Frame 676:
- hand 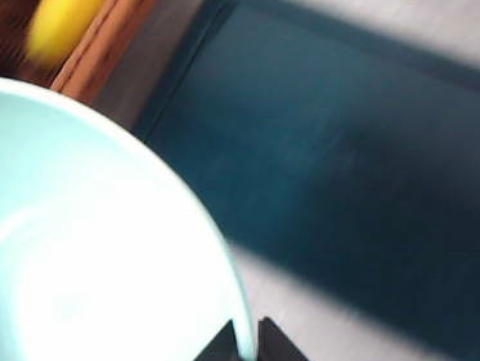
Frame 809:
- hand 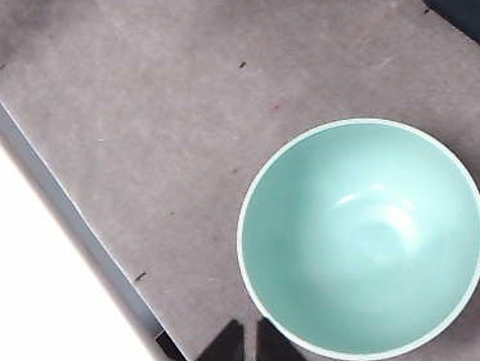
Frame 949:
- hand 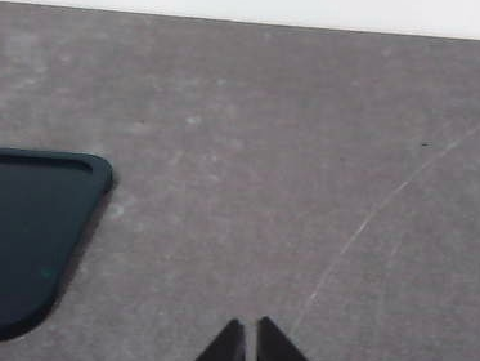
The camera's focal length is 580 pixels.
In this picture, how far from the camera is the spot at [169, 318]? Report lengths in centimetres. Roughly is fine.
28 cm
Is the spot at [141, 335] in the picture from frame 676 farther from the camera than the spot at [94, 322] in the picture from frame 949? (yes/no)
no
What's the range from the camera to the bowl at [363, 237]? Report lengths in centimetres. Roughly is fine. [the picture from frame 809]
33 cm
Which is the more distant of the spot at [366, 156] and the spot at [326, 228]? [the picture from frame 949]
the spot at [366, 156]
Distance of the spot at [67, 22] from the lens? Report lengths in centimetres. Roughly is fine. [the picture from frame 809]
46 cm
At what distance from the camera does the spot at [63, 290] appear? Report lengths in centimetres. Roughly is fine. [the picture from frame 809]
38 cm
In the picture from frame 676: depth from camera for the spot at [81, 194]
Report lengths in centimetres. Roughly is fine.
15 cm
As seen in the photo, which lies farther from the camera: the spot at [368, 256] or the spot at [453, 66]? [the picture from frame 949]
the spot at [453, 66]
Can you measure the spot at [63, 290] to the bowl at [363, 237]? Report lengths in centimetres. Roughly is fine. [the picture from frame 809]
20 cm
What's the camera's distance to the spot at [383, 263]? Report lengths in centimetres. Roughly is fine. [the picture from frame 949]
32 cm
